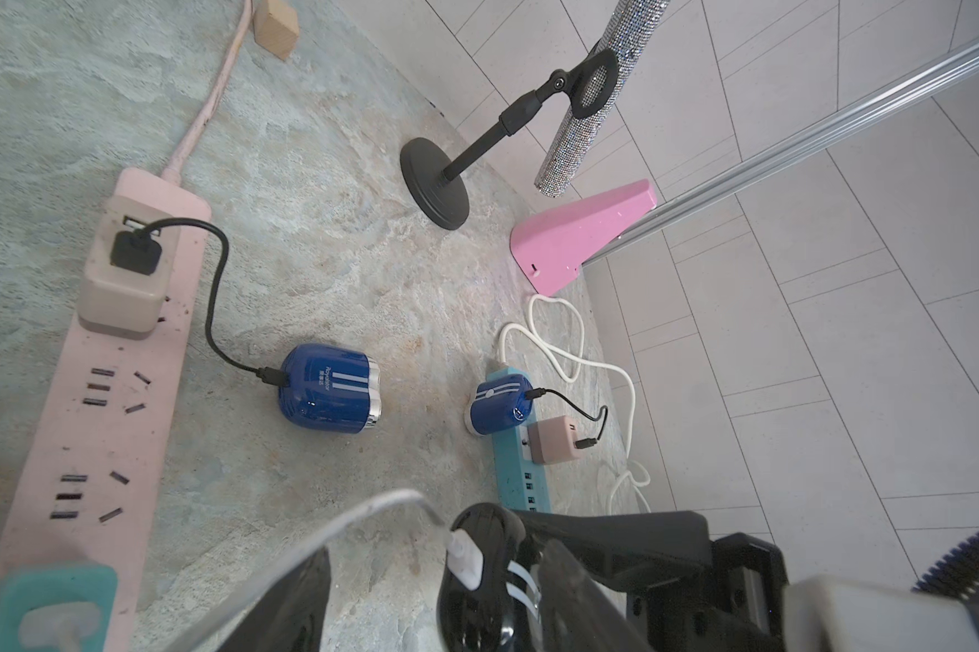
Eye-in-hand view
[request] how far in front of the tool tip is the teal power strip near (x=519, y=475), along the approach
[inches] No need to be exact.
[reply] approx. 9 in
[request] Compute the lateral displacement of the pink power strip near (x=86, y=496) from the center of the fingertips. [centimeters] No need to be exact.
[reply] 15 cm left
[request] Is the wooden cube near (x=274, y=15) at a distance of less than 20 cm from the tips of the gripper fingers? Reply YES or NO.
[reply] NO
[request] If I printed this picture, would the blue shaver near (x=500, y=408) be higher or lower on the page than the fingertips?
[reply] higher
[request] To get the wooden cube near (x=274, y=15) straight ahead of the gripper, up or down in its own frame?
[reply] up
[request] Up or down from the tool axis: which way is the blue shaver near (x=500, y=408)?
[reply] down
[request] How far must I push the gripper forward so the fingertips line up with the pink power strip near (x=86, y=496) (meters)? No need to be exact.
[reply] approx. 0.05 m
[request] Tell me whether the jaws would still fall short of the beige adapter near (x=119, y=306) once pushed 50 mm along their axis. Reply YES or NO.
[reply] YES
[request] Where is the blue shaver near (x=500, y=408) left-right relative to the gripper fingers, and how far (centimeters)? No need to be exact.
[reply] 6 cm right
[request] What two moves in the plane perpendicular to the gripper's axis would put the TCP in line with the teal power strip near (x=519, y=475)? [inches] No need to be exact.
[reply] 3 in right, then 8 in down
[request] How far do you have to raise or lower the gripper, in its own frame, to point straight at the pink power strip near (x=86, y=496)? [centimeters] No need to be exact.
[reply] 4 cm down
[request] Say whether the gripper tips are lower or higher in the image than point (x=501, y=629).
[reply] higher
